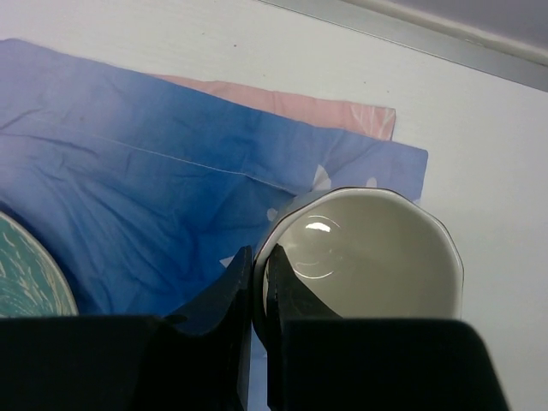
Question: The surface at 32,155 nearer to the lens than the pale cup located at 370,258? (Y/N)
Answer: N

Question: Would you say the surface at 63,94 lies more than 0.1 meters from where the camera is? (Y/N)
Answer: Y

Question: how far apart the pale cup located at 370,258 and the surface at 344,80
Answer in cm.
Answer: 13.7 centimeters

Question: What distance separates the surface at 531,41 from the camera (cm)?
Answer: 25.2 centimeters

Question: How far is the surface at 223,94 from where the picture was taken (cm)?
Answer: 23.8 centimeters

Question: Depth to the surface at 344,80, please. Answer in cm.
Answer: 24.8 centimeters

